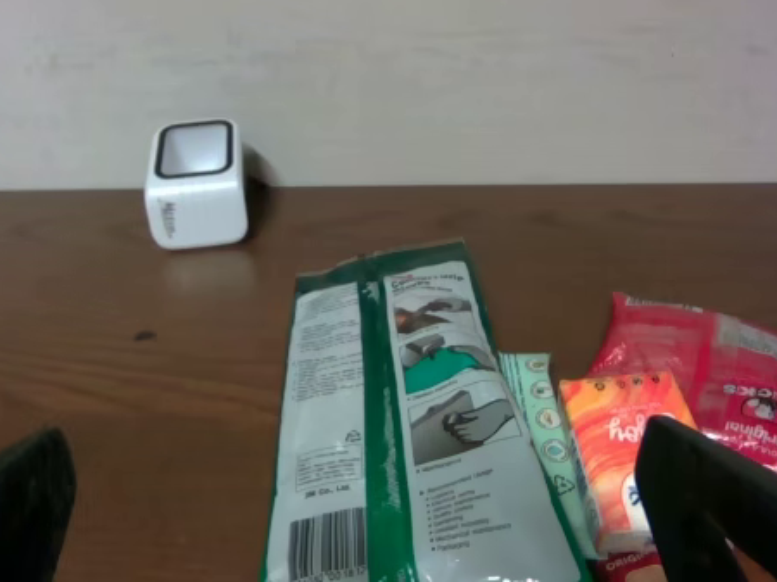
Looking down the gripper's axis, how far ahead of the tips is the orange snack packet at 610,403? About 0.137 meters along the axis.
hmm, the red pack at 732,360... left of my hand or right? Looks like right.
Is the target, the orange snack packet at 610,403, left or right of where the fingers are? I'm going with right.
Is the red pack at 732,360 still farther away than 0.099 meters along the line the tool tip is pointing? (Y/N) Y
